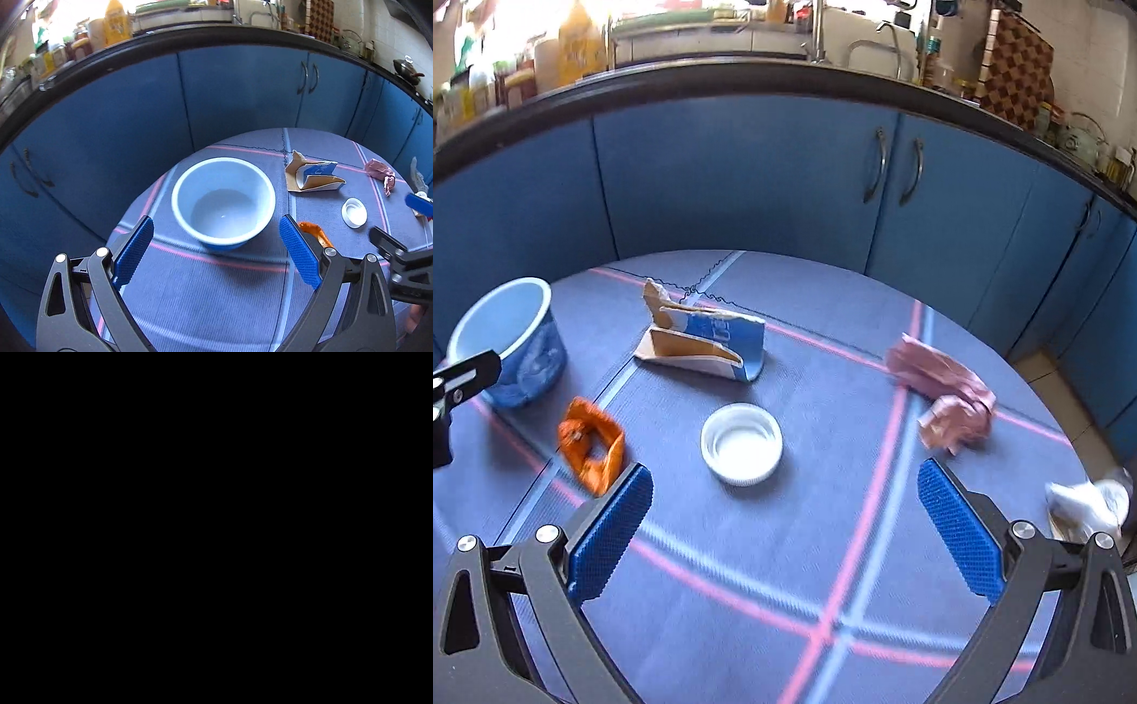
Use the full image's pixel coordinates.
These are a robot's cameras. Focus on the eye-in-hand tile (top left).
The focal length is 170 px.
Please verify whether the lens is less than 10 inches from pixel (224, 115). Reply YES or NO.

NO.

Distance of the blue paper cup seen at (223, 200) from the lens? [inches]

About 7.4 inches.

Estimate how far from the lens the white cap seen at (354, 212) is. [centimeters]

About 15.8 centimeters.

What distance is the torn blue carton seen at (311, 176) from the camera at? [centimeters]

About 17.7 centimeters.

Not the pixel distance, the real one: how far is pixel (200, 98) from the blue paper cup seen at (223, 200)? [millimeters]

About 214 millimeters.

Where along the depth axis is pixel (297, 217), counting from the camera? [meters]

About 0.169 meters.

